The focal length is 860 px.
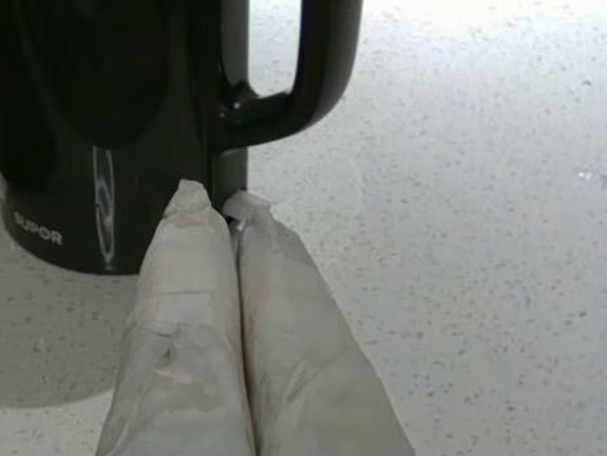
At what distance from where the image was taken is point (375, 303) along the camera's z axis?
42.3cm

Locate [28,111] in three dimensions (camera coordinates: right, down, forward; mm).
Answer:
(-122, -52, 372)

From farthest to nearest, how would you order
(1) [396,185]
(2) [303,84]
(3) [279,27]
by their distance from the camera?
(3) [279,27]
(1) [396,185]
(2) [303,84]

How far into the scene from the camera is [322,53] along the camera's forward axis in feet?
1.13

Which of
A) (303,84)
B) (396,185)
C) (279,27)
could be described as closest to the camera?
(303,84)

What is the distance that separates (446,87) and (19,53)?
309 millimetres

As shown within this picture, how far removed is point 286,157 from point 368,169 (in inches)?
1.88

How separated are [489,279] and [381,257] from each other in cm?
5.3

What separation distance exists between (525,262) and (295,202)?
0.12m

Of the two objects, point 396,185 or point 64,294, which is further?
point 396,185

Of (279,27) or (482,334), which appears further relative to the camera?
(279,27)

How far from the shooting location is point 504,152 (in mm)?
529

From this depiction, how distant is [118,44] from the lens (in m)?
0.35

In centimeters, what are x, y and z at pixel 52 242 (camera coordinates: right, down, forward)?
(-12.5, 0.7, 41.3)

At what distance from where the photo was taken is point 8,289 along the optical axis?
40.5cm

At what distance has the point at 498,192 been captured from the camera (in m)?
0.50

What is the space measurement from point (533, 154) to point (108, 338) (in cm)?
27.6

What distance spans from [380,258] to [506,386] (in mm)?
93

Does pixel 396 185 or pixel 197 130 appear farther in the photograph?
pixel 396 185

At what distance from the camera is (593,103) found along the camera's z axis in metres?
0.57

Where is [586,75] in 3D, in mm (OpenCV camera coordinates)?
(178, -96, 601)

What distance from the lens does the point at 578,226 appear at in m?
0.48

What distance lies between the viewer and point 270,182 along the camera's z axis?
49.2 cm
